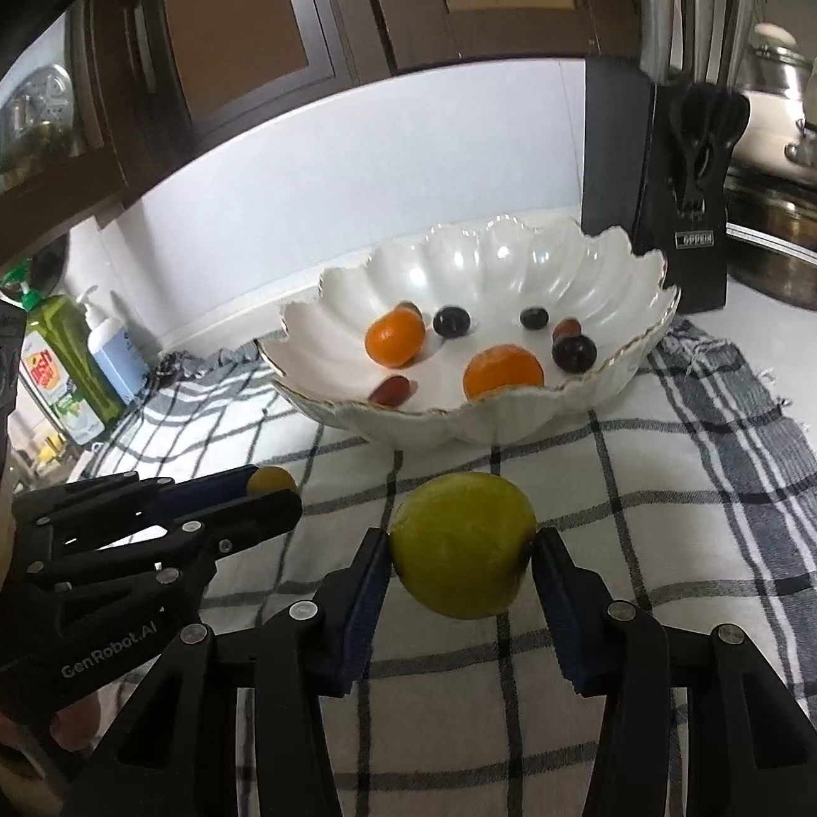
Sliding the black knife block near (628, 191) straight sideways out of the frame, which way is the shorter trip, right or left?
A) right
B) left
A

If the image is cropped to the columns between its left edge and the black knife block near (628, 191)'s center, is the bigger smooth yellow-green round fruit near (460, 534)'s center inside the crop?
A) no
B) yes
B

Suppose a radar at the camera lens pinged once. Would the echo off the bigger smooth yellow-green round fruit near (460, 534) arrive after the echo off the black knife block near (628, 191)?
A) yes
B) no
B

